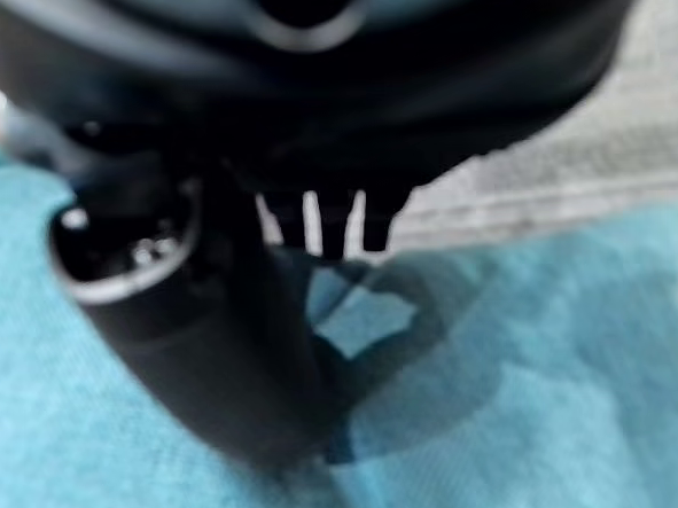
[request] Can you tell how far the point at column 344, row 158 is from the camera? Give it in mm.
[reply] 64 mm.
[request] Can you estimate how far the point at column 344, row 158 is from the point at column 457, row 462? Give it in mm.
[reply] 103 mm.
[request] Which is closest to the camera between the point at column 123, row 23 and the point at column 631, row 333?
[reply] The point at column 123, row 23.
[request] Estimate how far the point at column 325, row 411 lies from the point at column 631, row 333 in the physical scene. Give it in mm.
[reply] 108 mm.
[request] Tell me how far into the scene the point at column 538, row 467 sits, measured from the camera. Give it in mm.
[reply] 111 mm.
